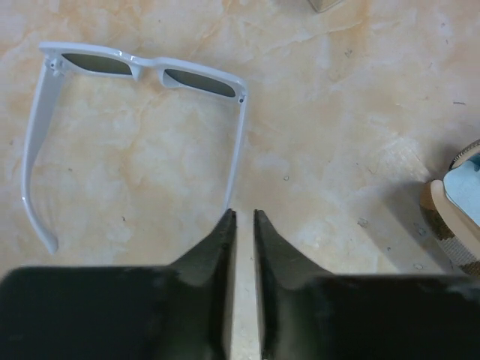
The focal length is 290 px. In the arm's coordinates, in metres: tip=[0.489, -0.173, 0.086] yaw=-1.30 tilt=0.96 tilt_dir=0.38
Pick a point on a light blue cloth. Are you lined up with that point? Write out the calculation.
Light blue cloth: at (460, 180)
Spot straight below the gripper: (261, 213)
Error right in the image ≈ 0.127 m
Error up in the image ≈ 0.021 m
Image right, in the arm's axes = (cos(yaw), sin(yaw)) = (cos(-1.30), sin(-1.30)) = (0.267, -0.964)
Image up, in the arm's axes = (-sin(yaw), cos(yaw)) = (0.964, 0.267)
Move = error right × image right + error up × image up = 0.127 × (0.267, -0.964) + 0.021 × (0.964, 0.267) = (0.054, -0.117) m
New position = tip + move = (0.489, -0.173) + (0.054, -0.117) = (0.543, -0.290) m
Length of the move = √(0.054² + (-0.117)²) = 0.129 m
Lined up (within 0.02 m)? 0.129 ≥ 0.02, so no
